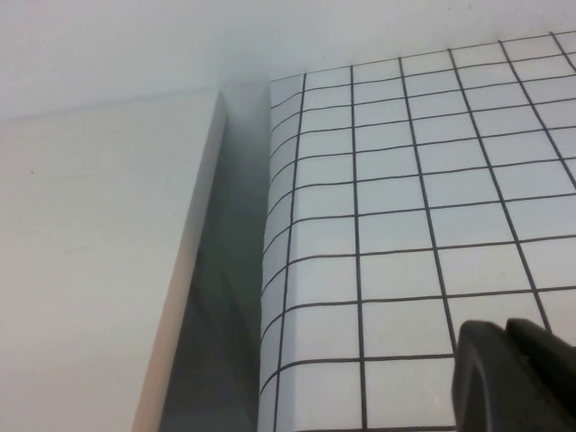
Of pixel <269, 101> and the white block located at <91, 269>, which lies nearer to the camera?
the white block located at <91, 269>
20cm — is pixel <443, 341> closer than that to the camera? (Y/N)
N
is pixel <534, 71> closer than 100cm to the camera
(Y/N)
Y
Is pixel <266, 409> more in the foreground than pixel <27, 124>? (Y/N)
Y
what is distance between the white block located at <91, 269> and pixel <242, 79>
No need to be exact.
28cm
